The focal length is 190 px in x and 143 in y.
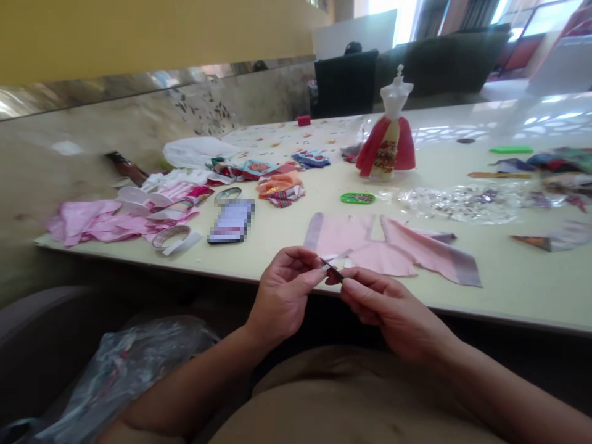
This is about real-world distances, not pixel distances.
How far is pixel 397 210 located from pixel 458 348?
0.306m

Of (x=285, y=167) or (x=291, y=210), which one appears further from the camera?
(x=285, y=167)

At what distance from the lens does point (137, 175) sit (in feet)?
2.327

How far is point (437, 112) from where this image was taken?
46.44 inches

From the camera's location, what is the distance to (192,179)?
26.29 inches

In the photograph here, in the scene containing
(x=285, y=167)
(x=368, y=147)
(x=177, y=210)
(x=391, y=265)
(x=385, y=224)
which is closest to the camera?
(x=391, y=265)

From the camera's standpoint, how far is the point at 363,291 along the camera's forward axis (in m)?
0.193

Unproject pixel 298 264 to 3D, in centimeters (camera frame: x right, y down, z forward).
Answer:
(0.3, 7.1, 24.3)

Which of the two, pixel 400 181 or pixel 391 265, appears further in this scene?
pixel 400 181

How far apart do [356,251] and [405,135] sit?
1.161ft

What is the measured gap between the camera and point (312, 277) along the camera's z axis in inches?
7.92

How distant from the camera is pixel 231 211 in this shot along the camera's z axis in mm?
476

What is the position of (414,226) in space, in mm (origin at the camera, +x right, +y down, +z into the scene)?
(223, 12, 350)

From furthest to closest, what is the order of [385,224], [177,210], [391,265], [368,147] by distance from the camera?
[177,210], [368,147], [385,224], [391,265]

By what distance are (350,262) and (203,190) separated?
50.4 centimetres

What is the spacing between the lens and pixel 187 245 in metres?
0.422

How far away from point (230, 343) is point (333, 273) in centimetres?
14.5

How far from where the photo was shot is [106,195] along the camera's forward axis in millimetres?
676

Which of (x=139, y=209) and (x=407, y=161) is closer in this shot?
(x=407, y=161)

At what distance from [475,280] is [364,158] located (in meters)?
0.386

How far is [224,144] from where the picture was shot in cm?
91.9

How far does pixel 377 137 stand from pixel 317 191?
0.207 metres

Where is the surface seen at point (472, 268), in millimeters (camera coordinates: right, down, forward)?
(258, 89, 266)
